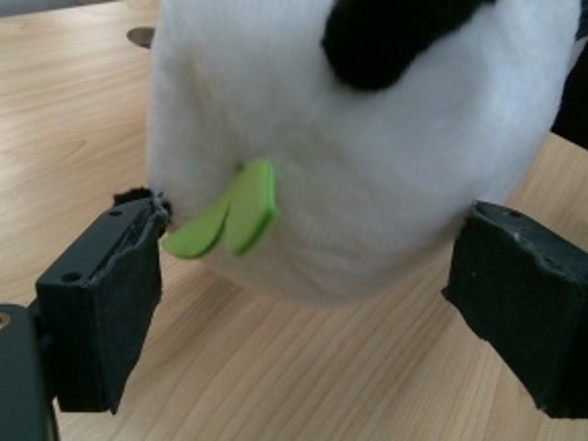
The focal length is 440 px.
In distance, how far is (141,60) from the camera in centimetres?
37.3

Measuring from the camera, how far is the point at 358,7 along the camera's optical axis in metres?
0.10

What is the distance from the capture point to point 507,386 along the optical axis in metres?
0.23

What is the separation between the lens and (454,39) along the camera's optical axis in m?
0.11

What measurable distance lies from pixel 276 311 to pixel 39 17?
0.35m

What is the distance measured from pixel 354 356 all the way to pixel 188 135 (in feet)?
0.50

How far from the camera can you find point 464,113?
96mm

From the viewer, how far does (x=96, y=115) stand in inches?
11.81

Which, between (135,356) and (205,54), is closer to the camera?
(135,356)

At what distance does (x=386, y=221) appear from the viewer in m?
0.10

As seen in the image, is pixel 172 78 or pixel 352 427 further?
pixel 352 427

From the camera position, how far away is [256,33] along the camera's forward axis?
101 millimetres

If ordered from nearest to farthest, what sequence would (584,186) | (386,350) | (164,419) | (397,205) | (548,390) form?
(548,390) → (397,205) → (164,419) → (386,350) → (584,186)

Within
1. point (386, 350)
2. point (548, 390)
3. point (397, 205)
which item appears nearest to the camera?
point (548, 390)

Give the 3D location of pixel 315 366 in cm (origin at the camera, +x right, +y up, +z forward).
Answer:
(1.0, -6.8, 20.8)

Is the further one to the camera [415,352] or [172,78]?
[415,352]

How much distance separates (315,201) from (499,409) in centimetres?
17.5

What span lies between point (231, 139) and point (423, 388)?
6.61 inches

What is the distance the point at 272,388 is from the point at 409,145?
0.450 ft

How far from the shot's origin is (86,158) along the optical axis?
26.6 centimetres

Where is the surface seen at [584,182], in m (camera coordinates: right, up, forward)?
(0.265, 0.035, 0.423)

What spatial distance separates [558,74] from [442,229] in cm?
6.1

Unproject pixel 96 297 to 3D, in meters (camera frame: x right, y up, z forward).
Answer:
(-0.032, -0.012, 0.068)
